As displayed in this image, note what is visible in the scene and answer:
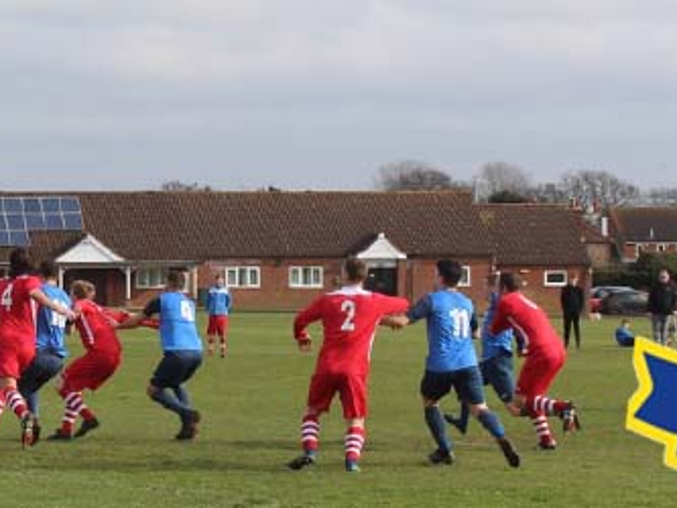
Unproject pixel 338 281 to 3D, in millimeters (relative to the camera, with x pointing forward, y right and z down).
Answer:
(15413, -3, 195)

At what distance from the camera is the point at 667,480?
47.7ft

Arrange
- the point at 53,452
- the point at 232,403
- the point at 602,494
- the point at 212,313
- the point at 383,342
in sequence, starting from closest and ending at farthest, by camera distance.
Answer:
1. the point at 602,494
2. the point at 53,452
3. the point at 232,403
4. the point at 212,313
5. the point at 383,342

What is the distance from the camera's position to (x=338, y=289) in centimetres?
1509

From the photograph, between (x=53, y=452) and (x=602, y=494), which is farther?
(x=53, y=452)

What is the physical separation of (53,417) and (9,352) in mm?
4262

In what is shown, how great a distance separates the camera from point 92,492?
533 inches

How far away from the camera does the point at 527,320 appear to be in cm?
1605

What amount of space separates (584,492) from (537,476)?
1049 millimetres

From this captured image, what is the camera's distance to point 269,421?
66.5 feet

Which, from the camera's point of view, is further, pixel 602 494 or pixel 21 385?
pixel 21 385

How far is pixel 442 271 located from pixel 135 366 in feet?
54.8

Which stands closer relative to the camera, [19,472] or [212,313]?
[19,472]

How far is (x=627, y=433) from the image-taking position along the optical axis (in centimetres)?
1888

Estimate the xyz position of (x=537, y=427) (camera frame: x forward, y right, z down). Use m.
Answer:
(16.99, 1.53, 1.35)

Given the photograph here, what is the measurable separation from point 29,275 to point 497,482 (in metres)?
4.28

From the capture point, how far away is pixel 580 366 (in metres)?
32.3

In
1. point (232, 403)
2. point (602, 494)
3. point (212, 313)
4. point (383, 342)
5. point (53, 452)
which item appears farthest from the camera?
point (383, 342)

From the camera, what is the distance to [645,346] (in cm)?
758

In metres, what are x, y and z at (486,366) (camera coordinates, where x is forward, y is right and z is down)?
(17.67, 1.19, 0.91)

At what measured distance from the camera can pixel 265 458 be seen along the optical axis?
16.1 m

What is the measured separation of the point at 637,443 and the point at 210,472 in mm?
4196

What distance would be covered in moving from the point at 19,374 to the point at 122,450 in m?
1.00
